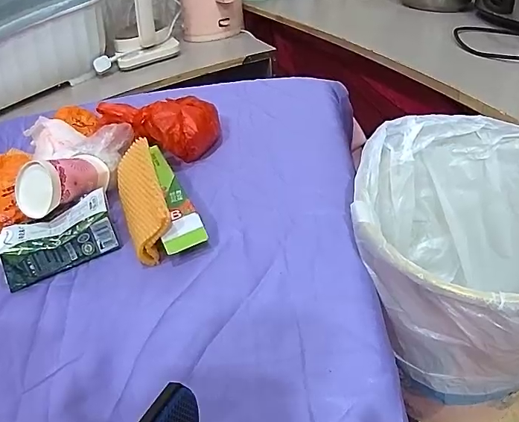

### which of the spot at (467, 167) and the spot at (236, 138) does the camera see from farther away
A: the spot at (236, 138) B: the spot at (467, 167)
A

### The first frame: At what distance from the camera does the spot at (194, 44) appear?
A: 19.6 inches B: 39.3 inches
B

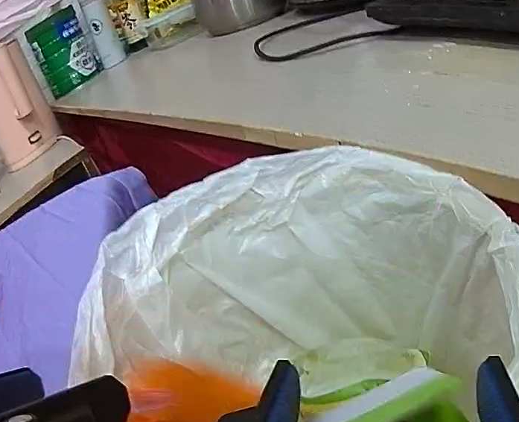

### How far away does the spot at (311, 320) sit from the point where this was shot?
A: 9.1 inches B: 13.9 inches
B

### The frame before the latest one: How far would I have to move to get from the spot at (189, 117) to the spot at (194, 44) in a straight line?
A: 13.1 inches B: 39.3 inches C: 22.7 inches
C

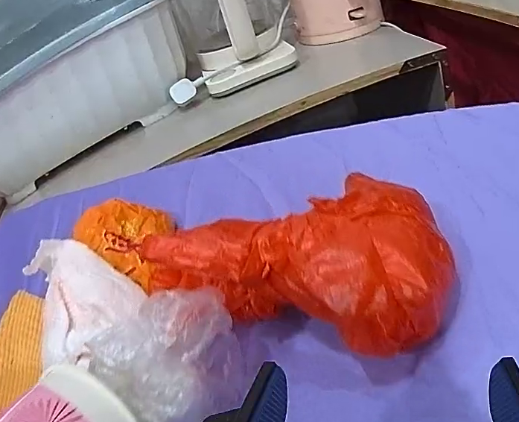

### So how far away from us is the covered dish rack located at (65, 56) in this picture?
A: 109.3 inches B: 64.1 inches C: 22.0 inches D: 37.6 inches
C

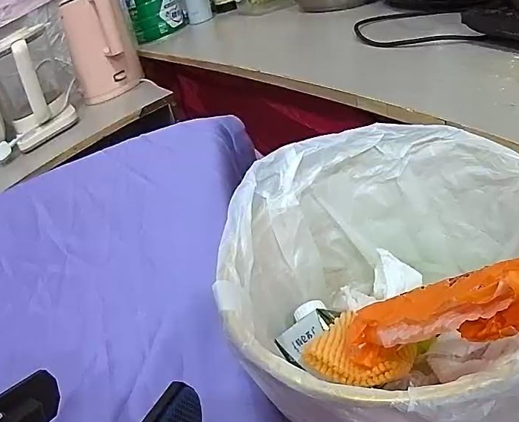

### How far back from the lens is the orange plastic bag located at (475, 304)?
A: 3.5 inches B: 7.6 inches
B

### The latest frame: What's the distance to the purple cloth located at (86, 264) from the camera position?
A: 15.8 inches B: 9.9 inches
A

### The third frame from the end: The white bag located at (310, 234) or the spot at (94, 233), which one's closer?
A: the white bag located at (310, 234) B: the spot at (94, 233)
A

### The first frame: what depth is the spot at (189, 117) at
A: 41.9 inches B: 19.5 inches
B

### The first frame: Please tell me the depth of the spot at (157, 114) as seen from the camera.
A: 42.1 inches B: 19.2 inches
B

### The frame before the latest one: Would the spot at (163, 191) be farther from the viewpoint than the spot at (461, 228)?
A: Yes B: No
A

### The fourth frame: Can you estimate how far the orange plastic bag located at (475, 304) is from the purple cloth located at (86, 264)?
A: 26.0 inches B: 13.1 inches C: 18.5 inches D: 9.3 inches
B

